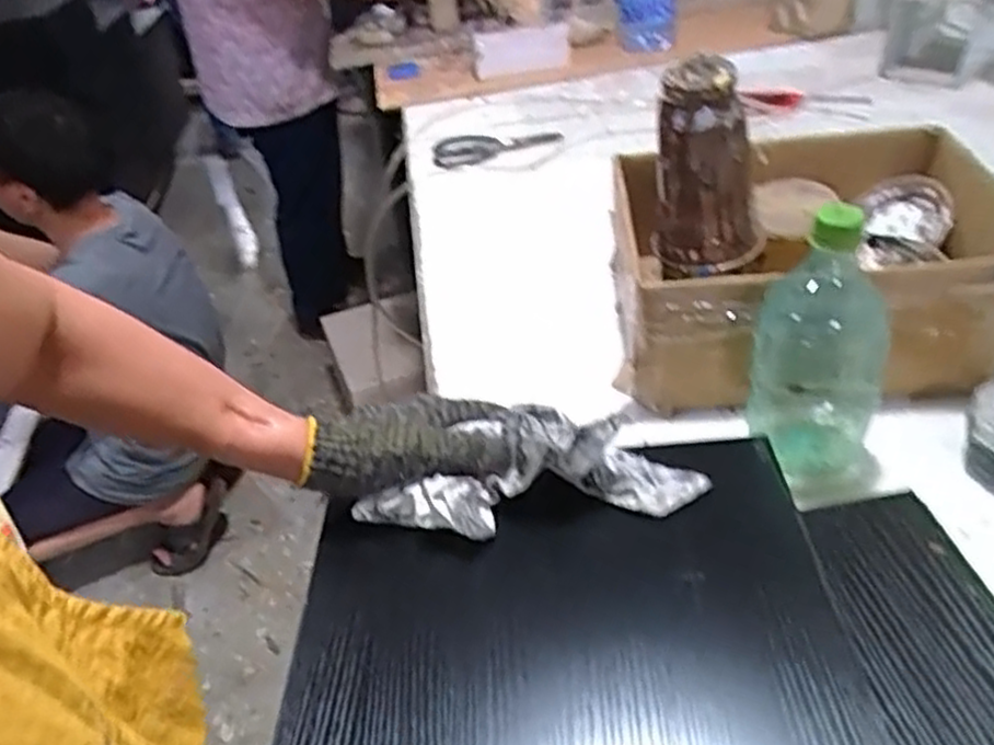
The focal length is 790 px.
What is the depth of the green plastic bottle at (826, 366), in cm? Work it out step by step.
Opposite edges: (839, 201), (803, 495)
Actual size ≈ 21.2 cm
Apparent size = √((839 - 803)² + (495 - 201)²) = 296 px
Distance from the camera = focal length · actual size / apparent size = 790 · 21.2 / 296 = 56.6 cm
